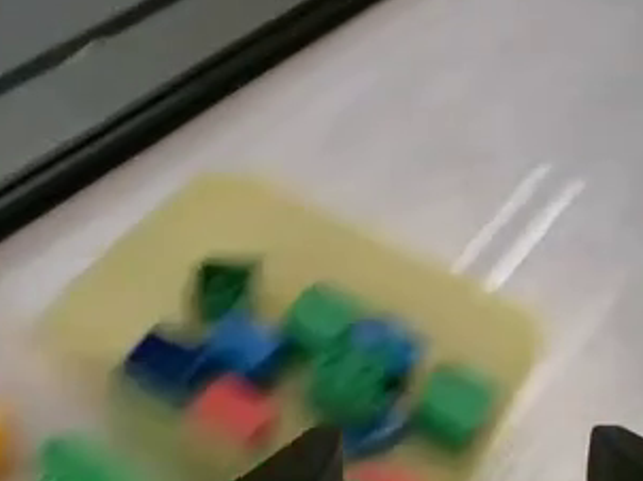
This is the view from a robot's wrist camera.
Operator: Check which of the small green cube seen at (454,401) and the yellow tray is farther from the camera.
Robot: My answer is the yellow tray.
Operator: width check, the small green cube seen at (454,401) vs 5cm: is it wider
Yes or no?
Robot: No.
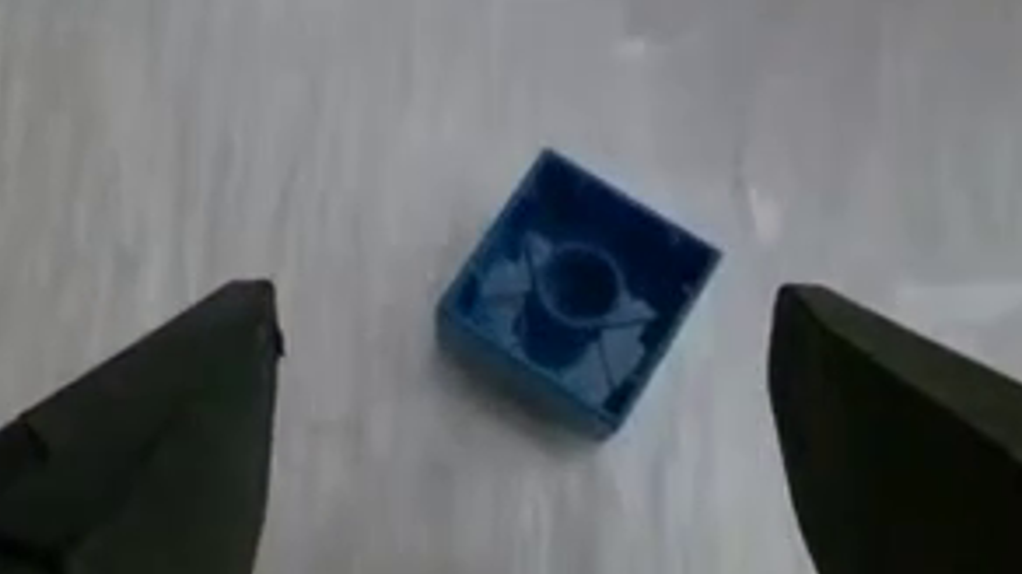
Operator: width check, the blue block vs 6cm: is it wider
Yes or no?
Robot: No.
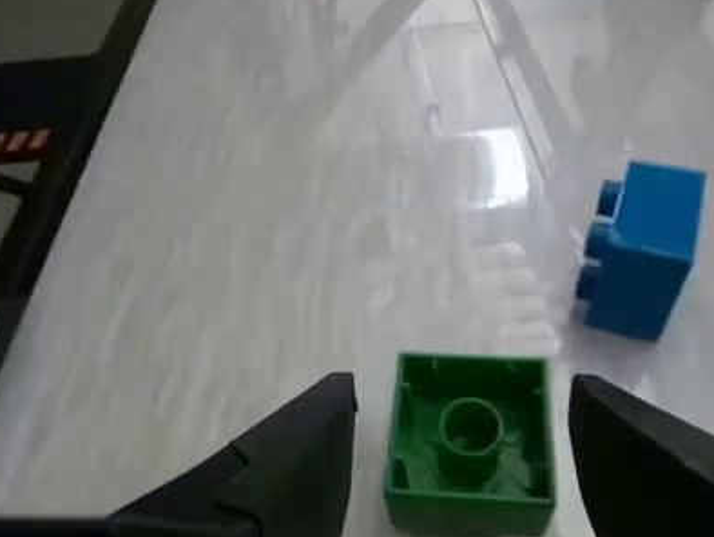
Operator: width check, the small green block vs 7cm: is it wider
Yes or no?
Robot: No.
